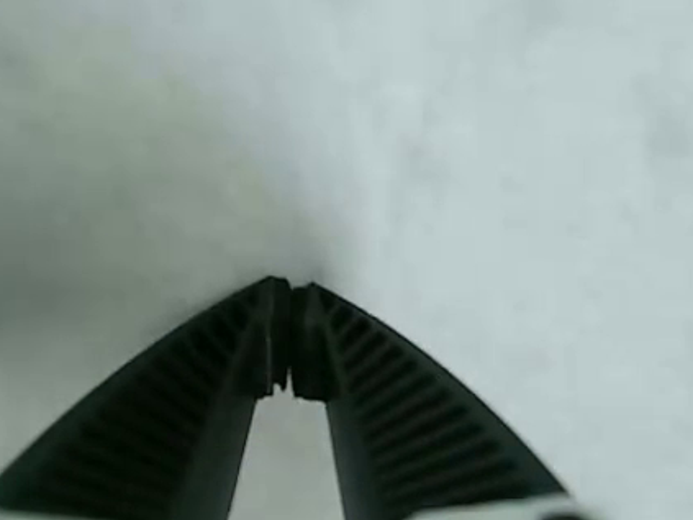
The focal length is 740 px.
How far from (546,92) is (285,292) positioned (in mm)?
50

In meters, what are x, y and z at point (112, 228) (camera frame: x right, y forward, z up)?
(-0.036, 0.113, 0.005)

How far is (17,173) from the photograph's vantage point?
0.355ft

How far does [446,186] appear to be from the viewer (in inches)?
4.31

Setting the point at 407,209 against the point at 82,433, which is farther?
the point at 407,209

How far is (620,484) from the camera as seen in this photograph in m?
0.14

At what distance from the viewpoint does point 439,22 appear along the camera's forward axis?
9.7 centimetres

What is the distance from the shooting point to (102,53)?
0.10 meters

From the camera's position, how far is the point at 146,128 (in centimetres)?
10.5

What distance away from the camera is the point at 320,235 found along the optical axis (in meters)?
0.12

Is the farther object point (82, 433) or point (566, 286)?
point (566, 286)

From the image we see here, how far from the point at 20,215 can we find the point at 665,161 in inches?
3.75

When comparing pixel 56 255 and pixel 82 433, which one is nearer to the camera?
pixel 82 433

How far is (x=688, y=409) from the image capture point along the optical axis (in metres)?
0.13

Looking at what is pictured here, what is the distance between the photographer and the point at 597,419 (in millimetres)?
130

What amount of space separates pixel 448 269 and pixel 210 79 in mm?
46

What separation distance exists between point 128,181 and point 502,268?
0.192ft

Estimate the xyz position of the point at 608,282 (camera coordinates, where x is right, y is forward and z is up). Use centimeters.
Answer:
(4.0, 11.8, -0.3)

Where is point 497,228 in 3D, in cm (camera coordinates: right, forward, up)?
(2.3, 11.3, 0.5)

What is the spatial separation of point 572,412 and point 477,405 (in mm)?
37

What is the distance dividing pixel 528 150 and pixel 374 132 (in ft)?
0.07
